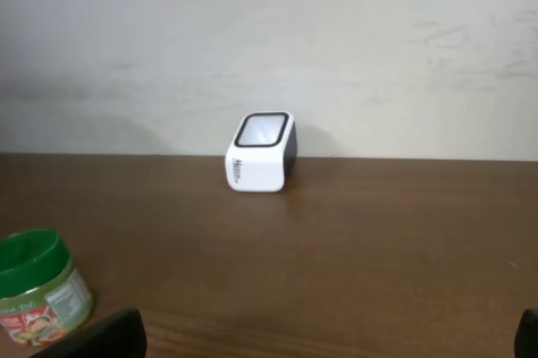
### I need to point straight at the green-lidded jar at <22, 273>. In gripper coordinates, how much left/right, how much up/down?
Go 241 millimetres left and 106 millimetres down.

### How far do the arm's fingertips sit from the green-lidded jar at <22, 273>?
Distance is 311 millimetres.

